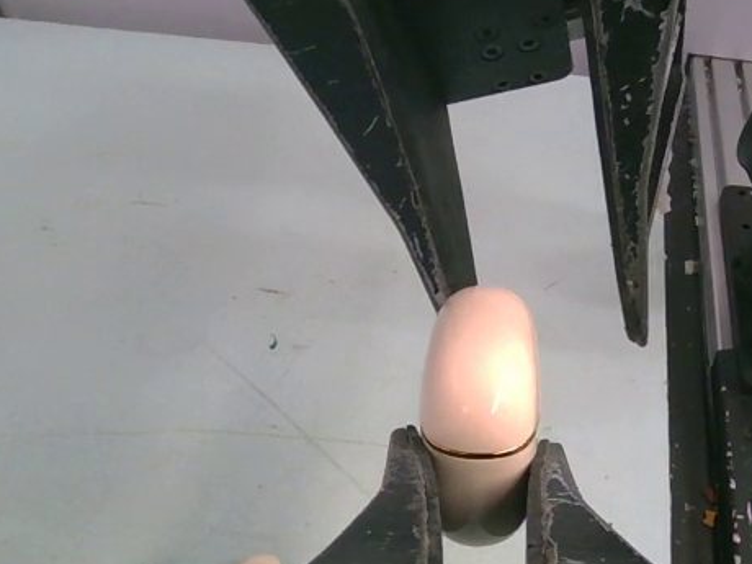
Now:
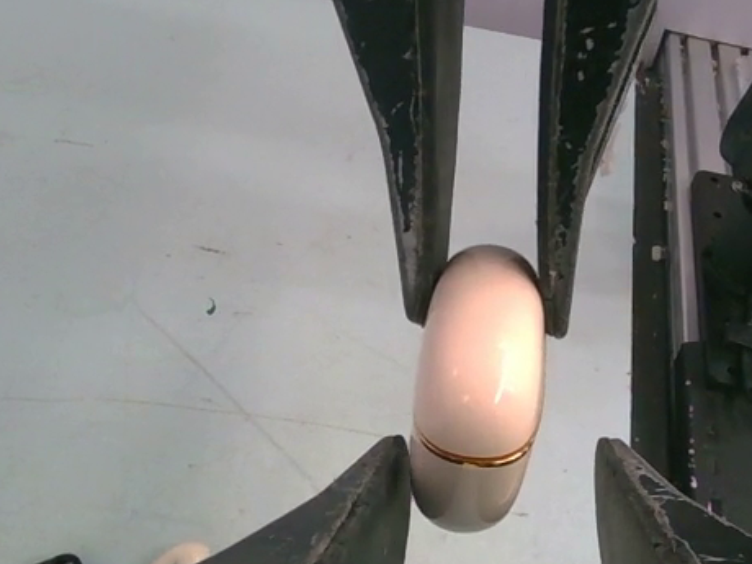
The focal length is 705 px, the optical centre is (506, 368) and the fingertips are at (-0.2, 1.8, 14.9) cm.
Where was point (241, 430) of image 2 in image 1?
[304, 452]
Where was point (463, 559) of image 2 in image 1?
[513, 563]
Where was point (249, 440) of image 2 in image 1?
[311, 461]
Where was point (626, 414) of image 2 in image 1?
[664, 421]
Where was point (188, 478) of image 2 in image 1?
[259, 497]
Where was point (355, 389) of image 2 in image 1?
[406, 410]
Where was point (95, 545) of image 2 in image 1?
[179, 559]
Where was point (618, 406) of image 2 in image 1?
[656, 414]
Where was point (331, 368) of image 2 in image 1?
[383, 392]
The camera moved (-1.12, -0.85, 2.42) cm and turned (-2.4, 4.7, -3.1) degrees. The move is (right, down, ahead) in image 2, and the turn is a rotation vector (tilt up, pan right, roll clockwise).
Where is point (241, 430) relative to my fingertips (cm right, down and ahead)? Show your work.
Match in image 1: (304, 452)
Lens distortion: small
Without the rotation = (304, 452) rotated by (2.4, -4.7, 3.1) degrees = (237, 411)
Disparity in y = 411 - 430 = -19 px
Pixels from centre = 411 - 368 = 43 px
Depth = (focal length * move down - pixels from centre * move ahead) / disparity = (705 * (-0.85) - 43 * 2.42) / (-19) = (-599.25 - 104.06) / (-19) = -703.31 / (-19) = 37.0 cm
Right of the camera = (x - centre x) * depth / focal length = (241 - 506) * 37.0 / 705 = -13.9 cm
Down from the camera = (y - centre y) * depth / focal length = (430 - 368) * 37.0 / 705 = 3.3 cm
From the fingertips = (right, down, depth) - fingertips = (-13.9, 3.3, 37.0) - (-0.2, 1.8, 14.9) = (-13.7, 1.5, 22.1) cm
Is that point where the fingertips would close? no
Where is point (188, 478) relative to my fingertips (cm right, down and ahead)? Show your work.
Match in image 1: (259, 497)
Lens distortion: small
Without the rotation = (259, 497) rotated by (2.4, -4.7, 3.1) degrees = (188, 455)
Disparity in y = 455 - 478 = -23 px
Pixels from centre = 455 - 368 = 87 px
Depth = (focal length * move down - pixels from centre * move ahead) / disparity = (705 * (-0.85) - 87 * 2.42) / (-23) = (-599.25 - 210.54) / (-23) = -809.79 / (-23) = 35.2 cm
Right of the camera = (x - centre x) * depth / focal length = (188 - 506) * 35.2 / 705 = -15.9 cm
Down from the camera = (y - centre y) * depth / focal length = (478 - 368) * 35.2 / 705 = 5.5 cm
From the fingertips = (right, down, depth) - fingertips = (-15.9, 5.5, 35.2) - (-0.2, 1.8, 14.9) = (-15.7, 3.7, 20.3) cm
Is that point where the fingertips would close? no
